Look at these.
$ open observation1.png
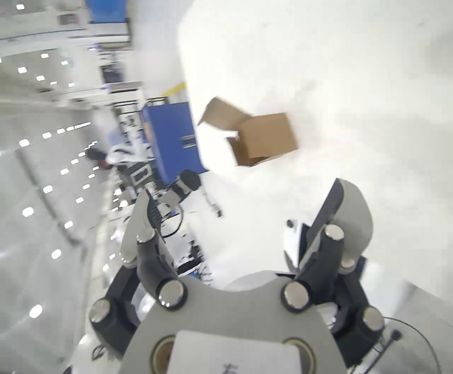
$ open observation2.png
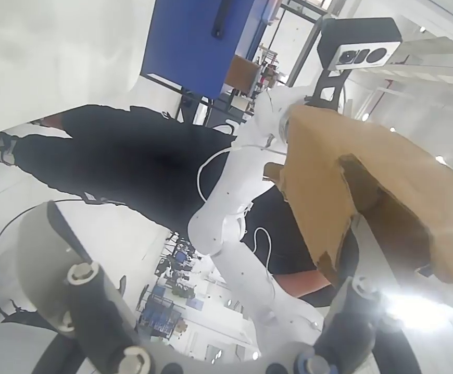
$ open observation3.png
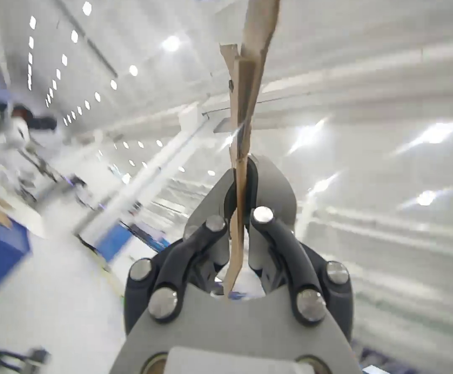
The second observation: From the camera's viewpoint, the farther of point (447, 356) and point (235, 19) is point (447, 356).
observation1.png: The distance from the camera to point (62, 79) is 170 inches.
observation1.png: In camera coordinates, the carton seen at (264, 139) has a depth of 13 inches.
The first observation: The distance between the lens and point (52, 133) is 181 inches.
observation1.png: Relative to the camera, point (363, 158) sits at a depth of 10 inches.
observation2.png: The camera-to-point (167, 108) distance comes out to 116 inches.
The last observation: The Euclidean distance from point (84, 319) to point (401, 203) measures 217 inches.
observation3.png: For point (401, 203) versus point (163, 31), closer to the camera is point (163, 31).
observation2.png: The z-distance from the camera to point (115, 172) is 32 inches.
